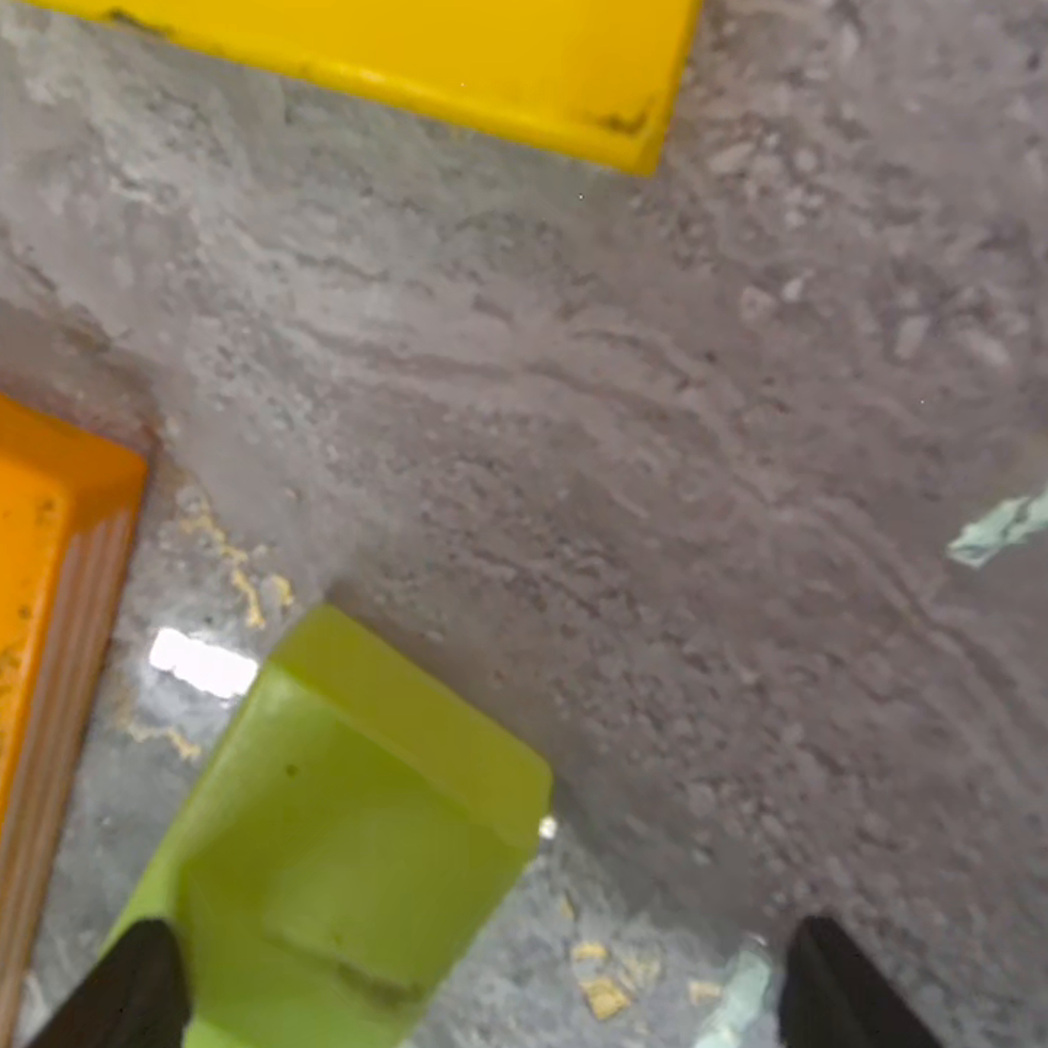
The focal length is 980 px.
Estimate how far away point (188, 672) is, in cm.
11.1
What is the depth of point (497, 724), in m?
0.10
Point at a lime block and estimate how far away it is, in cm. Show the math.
Position in the image: (358, 852)
Edge pixels: (157, 848), (413, 1029)
Size in the image = √((413 − 157)² + (1029 − 848)²) = 314 px
Physical size ≈ 3.0 cm
Depth = focal length × physical size ÷ size in the image = 980 × 3.0 ÷ 314 = 9.4 cm
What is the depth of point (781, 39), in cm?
8.6
